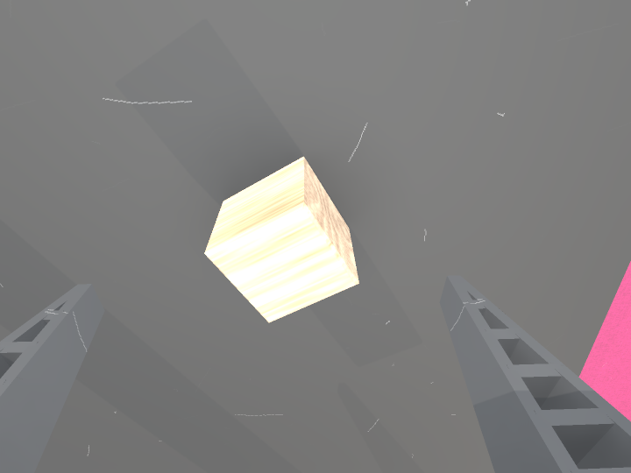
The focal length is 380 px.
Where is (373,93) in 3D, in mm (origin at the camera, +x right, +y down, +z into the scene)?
(24, -58, 155)

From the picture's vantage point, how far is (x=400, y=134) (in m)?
0.17

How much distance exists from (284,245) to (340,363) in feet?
0.45

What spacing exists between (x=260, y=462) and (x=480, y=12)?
13.60 inches

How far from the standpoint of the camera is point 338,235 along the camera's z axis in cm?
16.1

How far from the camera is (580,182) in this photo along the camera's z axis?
0.18m

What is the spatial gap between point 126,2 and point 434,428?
329 mm

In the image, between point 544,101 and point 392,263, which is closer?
point 544,101

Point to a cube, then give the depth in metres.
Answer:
[283, 243], 0.141 metres

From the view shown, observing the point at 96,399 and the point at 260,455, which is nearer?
the point at 96,399

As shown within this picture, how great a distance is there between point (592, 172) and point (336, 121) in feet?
0.40

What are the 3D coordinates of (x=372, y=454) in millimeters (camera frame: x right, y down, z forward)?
(48, 183, 319)

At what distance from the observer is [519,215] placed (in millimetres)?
190

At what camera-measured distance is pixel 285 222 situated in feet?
0.45

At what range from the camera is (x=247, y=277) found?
0.492 feet

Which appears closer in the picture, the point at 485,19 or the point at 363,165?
the point at 485,19

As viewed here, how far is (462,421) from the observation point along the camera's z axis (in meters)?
0.29

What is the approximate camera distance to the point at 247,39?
5.61 inches
